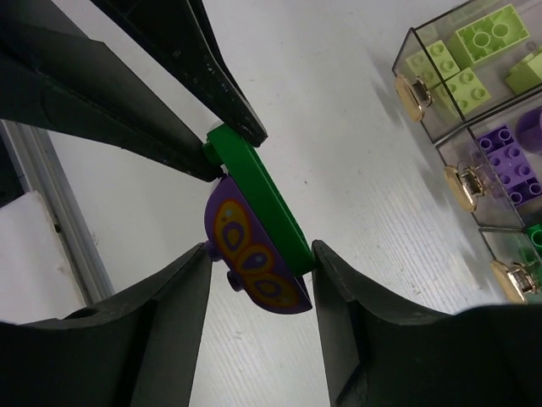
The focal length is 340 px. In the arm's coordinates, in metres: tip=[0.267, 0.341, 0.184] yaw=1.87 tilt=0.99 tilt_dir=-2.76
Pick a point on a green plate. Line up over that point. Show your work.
Green plate: pixel (254, 182)
Where the gripper would land: (260, 249)
Error right in the picture ≈ 0.004 m
Error up in the picture ≈ 0.023 m
Picture right, in the arm's axes = (cos(yaw), sin(yaw)) = (cos(1.87), sin(1.87)) = (-0.295, 0.956)
Picture up, in the arm's axes = (-sin(yaw), cos(yaw)) = (-0.956, -0.295)
Move = error right × picture right + error up × picture up = 0.004 × (-0.295, 0.956) + 0.023 × (-0.956, -0.295) = (-0.023, -0.003) m
New position = tip + move = (0.267, 0.341) + (-0.023, -0.003) = (0.244, 0.338) m
Distance to move = √((-0.023)² + (-0.003)²) = 0.023 m
Already lined up (within 0.02 m)? 0.023 ≥ 0.02, so no
